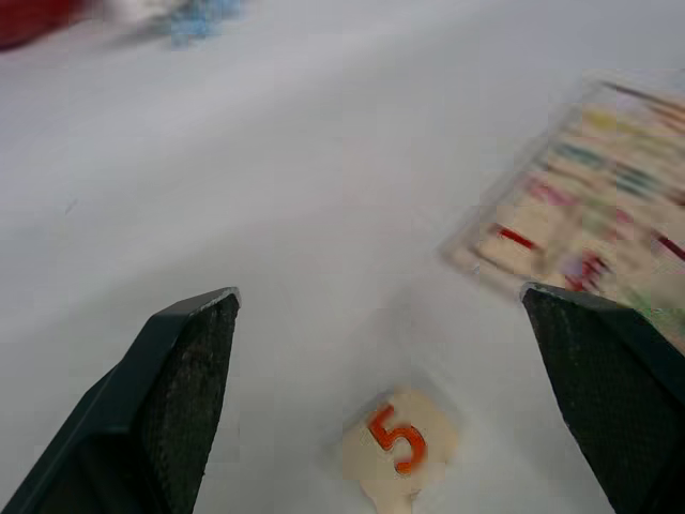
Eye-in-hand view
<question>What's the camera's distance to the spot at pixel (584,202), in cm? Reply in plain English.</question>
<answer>Along the camera's viewing axis, the spot at pixel (584,202) is 20.4 centimeters out.</answer>
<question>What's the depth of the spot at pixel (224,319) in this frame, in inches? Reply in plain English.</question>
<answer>The camera is separated from the spot at pixel (224,319) by 3.7 inches.</answer>
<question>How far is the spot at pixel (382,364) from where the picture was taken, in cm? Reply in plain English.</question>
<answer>The spot at pixel (382,364) appears at a camera distance of 15.9 centimeters.</answer>
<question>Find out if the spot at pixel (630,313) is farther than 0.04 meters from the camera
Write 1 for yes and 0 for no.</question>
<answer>1</answer>
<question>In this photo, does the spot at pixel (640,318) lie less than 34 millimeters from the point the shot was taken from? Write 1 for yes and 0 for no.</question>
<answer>0</answer>
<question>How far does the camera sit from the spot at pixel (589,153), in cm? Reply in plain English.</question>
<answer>From the lens, the spot at pixel (589,153) is about 22.9 centimeters away.</answer>
